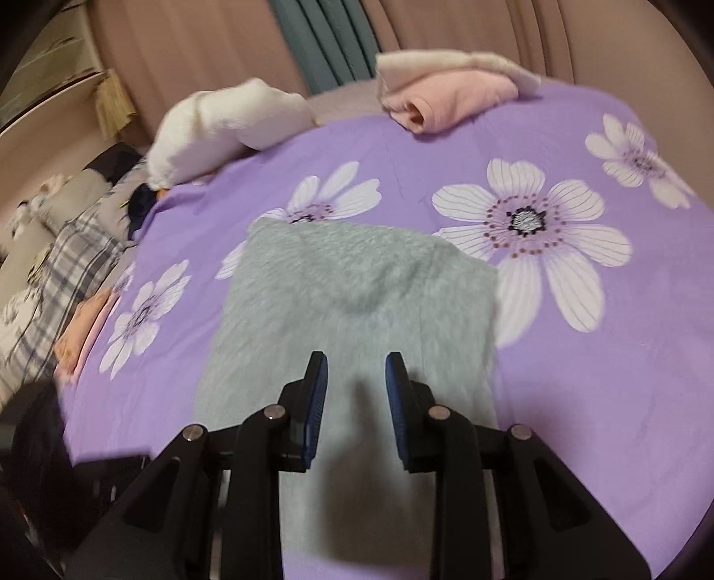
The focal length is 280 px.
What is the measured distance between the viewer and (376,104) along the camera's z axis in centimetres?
56.2

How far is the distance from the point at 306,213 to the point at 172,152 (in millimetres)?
380

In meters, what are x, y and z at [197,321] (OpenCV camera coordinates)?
(-0.198, 0.036, 0.293)

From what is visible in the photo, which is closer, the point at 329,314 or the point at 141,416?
the point at 329,314

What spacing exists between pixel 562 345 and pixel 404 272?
0.124 meters

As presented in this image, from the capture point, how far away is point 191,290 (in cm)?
35.1

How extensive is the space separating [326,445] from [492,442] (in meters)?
0.086

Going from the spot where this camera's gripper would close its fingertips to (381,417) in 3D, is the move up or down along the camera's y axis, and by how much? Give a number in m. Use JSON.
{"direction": "down", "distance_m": 0.025}

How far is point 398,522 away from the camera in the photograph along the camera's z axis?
8.9cm

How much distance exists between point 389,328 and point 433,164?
28.2 cm

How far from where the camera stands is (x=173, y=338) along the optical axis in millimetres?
281

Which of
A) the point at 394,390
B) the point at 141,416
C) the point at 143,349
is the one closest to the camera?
the point at 394,390

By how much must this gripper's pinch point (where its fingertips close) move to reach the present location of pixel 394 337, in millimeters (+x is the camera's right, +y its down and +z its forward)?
(19, -11, 21)

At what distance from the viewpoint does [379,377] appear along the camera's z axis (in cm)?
13.9

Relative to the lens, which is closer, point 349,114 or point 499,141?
point 499,141

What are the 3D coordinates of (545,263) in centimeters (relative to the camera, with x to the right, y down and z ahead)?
(16.1, -2.5, 19.5)

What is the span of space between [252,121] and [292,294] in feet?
1.353

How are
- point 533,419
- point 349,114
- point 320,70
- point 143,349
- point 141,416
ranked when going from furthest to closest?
point 320,70, point 349,114, point 143,349, point 141,416, point 533,419

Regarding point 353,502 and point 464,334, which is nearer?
point 353,502

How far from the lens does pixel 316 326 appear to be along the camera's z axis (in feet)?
0.532

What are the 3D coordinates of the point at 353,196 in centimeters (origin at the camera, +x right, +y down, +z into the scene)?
(-0.7, -13.3, 36.3)

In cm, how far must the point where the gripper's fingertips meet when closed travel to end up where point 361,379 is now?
1.5

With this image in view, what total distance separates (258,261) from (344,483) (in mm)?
167

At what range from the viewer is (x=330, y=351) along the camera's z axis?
153mm

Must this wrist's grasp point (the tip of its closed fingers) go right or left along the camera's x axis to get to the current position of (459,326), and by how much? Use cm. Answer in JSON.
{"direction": "right", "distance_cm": 5.3}

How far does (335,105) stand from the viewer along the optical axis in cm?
67.2

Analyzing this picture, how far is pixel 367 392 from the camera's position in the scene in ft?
0.444
